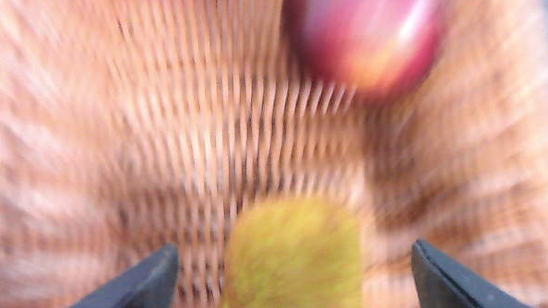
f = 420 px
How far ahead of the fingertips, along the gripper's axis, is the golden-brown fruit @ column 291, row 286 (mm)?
7 mm
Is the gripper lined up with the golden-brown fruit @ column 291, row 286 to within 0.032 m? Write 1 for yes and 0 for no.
1
